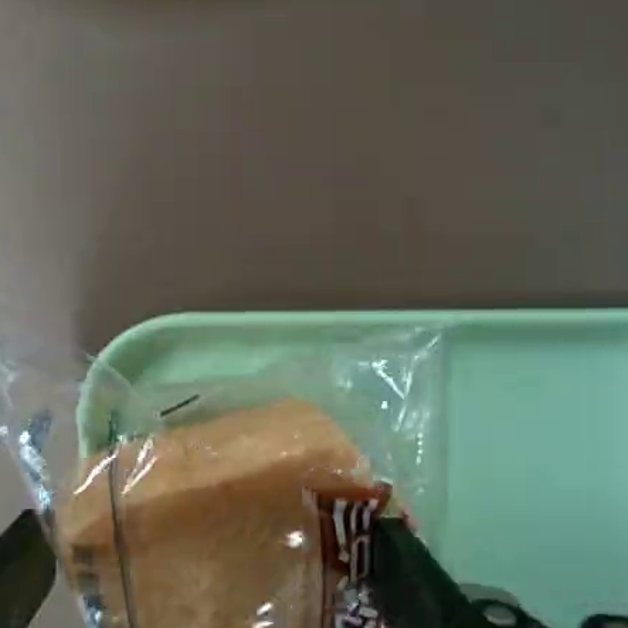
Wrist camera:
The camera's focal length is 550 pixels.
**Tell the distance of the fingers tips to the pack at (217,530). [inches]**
1

